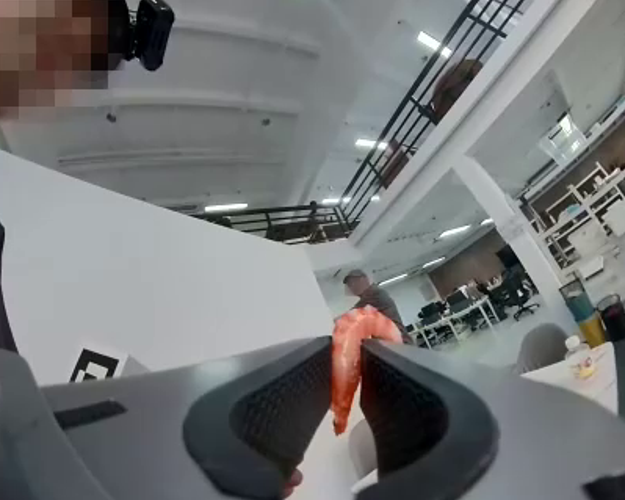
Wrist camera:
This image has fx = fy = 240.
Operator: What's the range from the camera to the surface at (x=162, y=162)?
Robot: Relative to the camera, the surface at (x=162, y=162) sits at a depth of 497cm.
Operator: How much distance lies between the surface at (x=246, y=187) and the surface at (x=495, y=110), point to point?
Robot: The segment joining the surface at (x=246, y=187) and the surface at (x=495, y=110) has a length of 614cm.
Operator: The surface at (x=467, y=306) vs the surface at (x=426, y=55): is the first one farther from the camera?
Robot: yes
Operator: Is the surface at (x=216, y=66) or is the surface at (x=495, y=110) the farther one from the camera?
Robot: Out of the surface at (x=216, y=66) and the surface at (x=495, y=110), the one further from the camera is the surface at (x=216, y=66).
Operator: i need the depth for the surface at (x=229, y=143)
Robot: The depth at the surface at (x=229, y=143) is 512cm.
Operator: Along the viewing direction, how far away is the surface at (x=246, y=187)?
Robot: The depth at the surface at (x=246, y=187) is 657cm.
